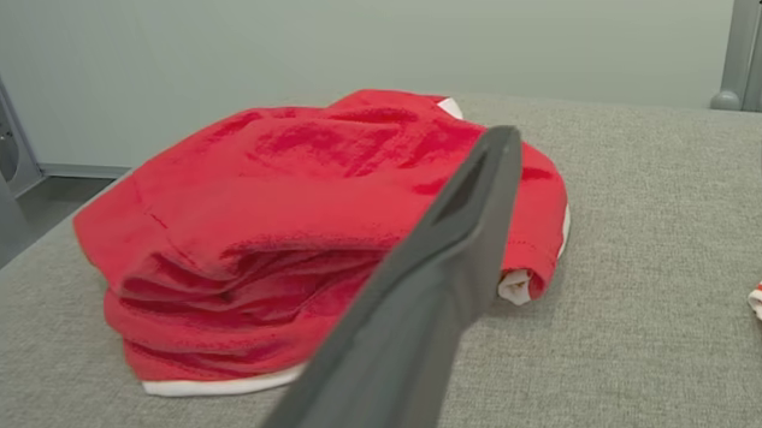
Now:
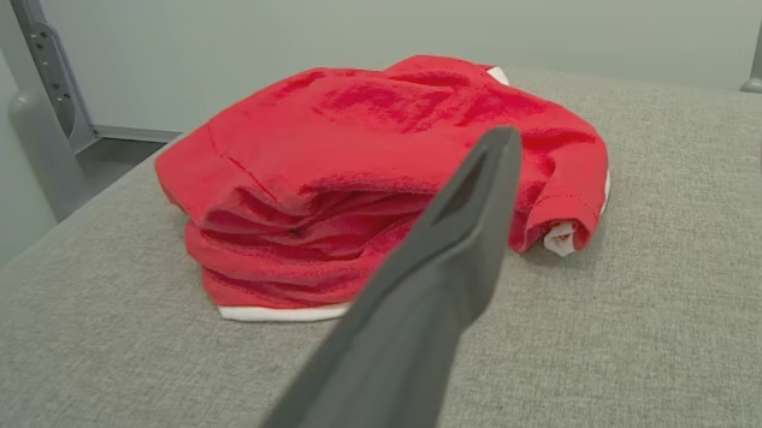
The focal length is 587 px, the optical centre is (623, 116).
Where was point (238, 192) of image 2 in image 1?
[155, 259]
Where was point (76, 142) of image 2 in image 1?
[18, 184]
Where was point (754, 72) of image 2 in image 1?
[724, 84]
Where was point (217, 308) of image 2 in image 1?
[140, 382]
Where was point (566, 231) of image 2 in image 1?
[521, 278]
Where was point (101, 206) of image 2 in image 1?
[22, 266]
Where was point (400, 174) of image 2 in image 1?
[334, 230]
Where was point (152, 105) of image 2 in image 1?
[100, 139]
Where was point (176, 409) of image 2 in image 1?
out of view
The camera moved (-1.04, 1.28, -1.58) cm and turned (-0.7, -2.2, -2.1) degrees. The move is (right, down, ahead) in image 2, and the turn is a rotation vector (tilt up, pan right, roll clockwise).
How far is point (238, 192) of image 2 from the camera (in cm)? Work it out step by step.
Same point in image 1: (155, 259)
Lens distortion: too large to triangulate
Estimated depth ~ 22.8 cm
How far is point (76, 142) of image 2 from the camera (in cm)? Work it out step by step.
Same point in image 1: (18, 184)
Lens distortion: too large to triangulate
Estimated depth ~ 80.6 cm
